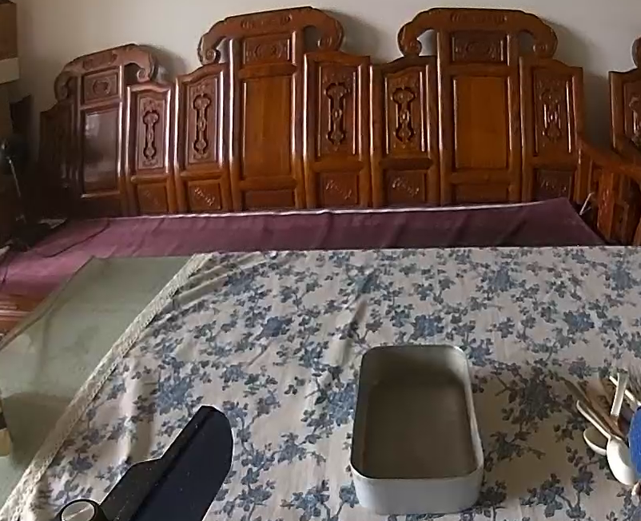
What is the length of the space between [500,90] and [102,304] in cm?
130.2

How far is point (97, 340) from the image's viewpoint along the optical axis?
2.520ft

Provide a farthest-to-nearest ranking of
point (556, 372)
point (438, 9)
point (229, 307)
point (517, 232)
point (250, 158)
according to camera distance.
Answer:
1. point (250, 158)
2. point (438, 9)
3. point (517, 232)
4. point (229, 307)
5. point (556, 372)

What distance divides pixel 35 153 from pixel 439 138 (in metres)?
1.670

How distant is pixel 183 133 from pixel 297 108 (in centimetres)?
43.8

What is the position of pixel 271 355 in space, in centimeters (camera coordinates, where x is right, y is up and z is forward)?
(-7.2, -13.2, 68.7)

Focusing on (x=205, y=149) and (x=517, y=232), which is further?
(x=205, y=149)

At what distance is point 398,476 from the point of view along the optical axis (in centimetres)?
45.7

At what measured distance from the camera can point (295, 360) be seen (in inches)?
26.22

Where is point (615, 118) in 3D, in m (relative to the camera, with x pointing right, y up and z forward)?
(0.960, 0.490, 1.378)

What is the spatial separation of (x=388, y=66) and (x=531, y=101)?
1.586 ft

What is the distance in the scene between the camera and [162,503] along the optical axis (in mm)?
86

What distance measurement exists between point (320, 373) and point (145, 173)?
54.59 inches

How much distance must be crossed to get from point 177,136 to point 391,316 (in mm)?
1274

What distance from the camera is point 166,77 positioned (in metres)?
1.712

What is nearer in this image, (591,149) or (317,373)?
(317,373)

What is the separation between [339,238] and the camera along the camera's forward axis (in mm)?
1361

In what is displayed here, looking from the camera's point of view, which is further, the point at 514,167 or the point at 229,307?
the point at 514,167

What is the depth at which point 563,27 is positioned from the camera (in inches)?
54.16

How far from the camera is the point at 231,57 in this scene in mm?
1606

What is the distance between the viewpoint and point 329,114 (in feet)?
5.188

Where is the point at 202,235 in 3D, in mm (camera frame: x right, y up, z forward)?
(-366, 77, 1487)

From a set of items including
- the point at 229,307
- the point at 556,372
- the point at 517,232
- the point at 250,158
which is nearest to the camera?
the point at 556,372
